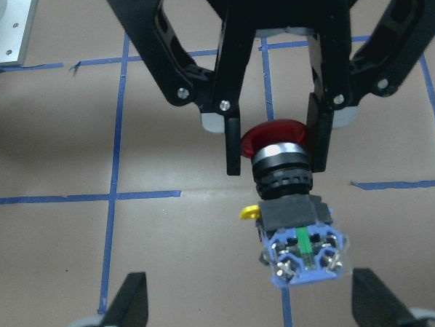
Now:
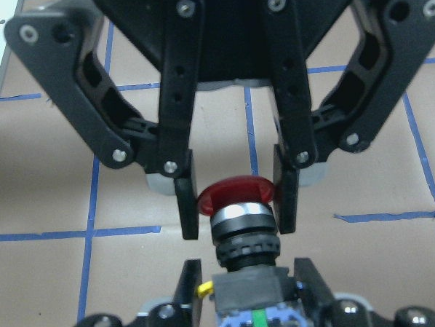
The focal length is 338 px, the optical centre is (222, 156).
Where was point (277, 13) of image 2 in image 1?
moved
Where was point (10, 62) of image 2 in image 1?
[32, 33]
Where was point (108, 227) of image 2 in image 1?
[130, 191]
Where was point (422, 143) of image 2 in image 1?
out of view
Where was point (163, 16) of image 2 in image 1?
moved
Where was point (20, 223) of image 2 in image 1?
[46, 186]
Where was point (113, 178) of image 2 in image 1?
[136, 144]
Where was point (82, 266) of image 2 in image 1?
[106, 227]
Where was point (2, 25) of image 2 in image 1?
out of view
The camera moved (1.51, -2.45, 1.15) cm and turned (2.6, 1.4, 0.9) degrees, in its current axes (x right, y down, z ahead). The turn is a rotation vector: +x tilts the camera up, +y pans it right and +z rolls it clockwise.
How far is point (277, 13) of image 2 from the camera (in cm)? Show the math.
In image 1: it moved, so can't triangulate
Depth ≈ 9.9 cm
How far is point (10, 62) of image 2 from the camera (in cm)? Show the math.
In image 1: (32, 33)
Lens distortion: small
Without the rotation = (32, 33) rotated by (-2.6, -1.4, -0.9) degrees = (22, 52)
Parallax in x = 22 - 10 = 12 px
Pixels from centre = 22 - 222 = -200 px
Depth = (focal length × move right - pixels from centre × move ahead) / parallax = (338 × 1.51 - (-200) × 1.15) / 12 = (510.38 - (-230)) / 12 = 740.38 / 12 = 61.7 cm
